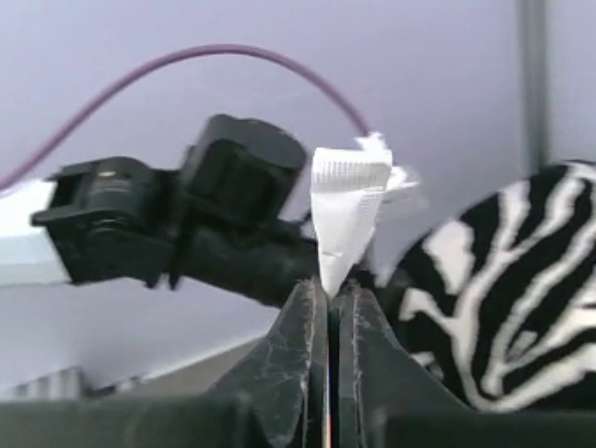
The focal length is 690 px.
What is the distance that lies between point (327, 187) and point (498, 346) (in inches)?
23.22

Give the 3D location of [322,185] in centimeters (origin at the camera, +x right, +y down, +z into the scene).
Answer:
(0.5, -0.7, 12.6)

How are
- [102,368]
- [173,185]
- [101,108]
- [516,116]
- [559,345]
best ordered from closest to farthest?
[173,185], [559,345], [101,108], [516,116], [102,368]

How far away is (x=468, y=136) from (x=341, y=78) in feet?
0.71

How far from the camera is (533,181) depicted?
0.83 meters

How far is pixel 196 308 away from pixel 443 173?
0.40 m

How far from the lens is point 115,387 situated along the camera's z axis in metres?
0.99

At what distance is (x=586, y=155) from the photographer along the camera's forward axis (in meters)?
0.89

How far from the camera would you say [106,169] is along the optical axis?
1.551 ft

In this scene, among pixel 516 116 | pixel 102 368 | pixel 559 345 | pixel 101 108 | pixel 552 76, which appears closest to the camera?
pixel 559 345

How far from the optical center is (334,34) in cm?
81.7

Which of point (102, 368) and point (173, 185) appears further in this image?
point (102, 368)

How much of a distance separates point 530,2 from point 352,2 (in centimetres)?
23.1

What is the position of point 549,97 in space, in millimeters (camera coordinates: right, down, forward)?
(346, -174, 921)

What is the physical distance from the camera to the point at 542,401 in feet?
2.00

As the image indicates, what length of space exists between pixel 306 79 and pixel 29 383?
573mm

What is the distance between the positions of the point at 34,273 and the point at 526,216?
20.93 inches

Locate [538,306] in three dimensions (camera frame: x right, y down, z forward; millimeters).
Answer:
(237, 81, 661)

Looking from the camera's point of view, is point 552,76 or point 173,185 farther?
point 552,76

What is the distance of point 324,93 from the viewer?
85.7cm

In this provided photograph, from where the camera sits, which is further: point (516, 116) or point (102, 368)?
point (102, 368)

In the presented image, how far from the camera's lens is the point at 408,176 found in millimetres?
492

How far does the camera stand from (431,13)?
83.0 centimetres
